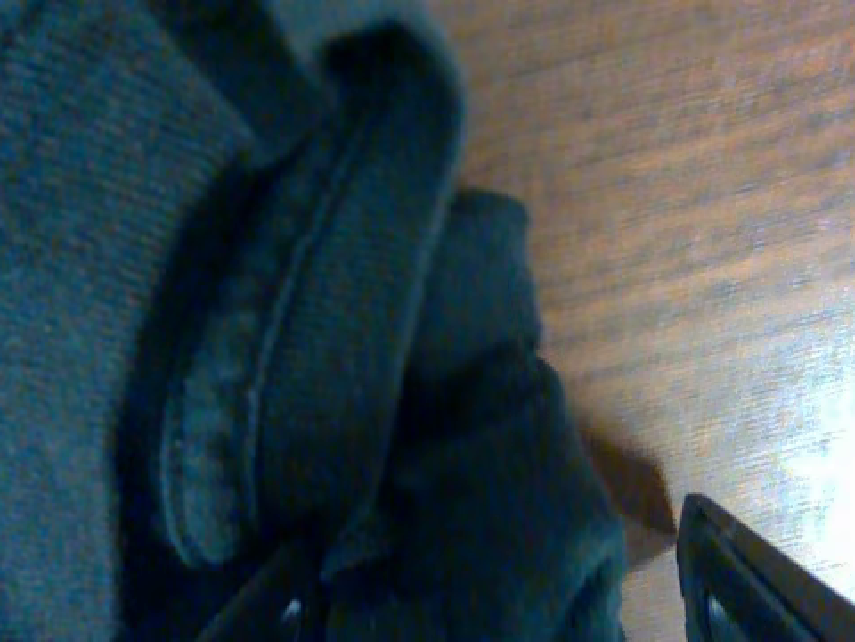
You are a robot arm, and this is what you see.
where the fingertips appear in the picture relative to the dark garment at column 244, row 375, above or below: below
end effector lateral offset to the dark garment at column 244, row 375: 1.3 inches to the left
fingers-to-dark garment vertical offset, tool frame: 1.3 inches up
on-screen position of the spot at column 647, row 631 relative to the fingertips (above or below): below
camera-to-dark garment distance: 3.0 inches
